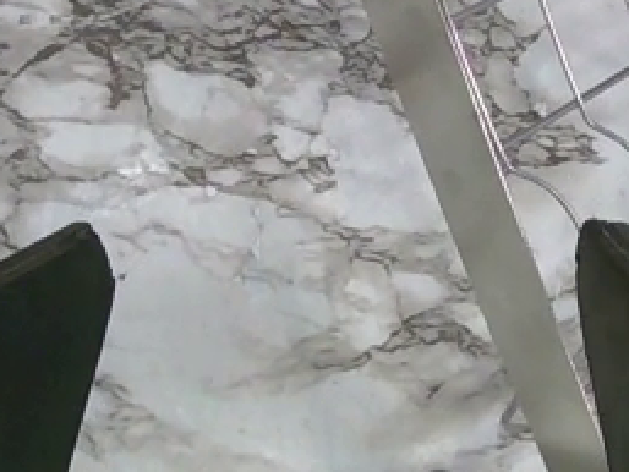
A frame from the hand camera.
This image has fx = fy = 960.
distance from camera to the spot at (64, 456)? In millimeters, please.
It's 135 millimeters away.
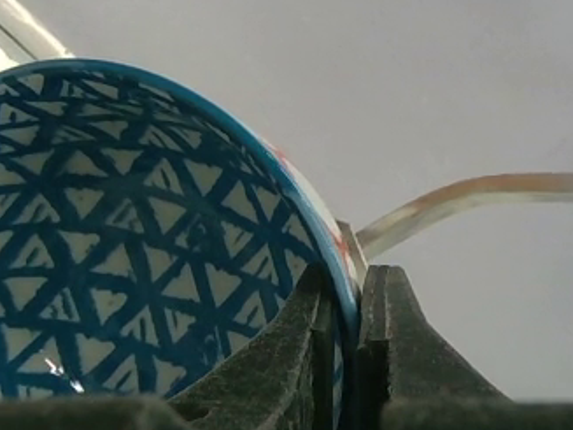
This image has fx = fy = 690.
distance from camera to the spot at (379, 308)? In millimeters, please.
It's 111 millimeters away.
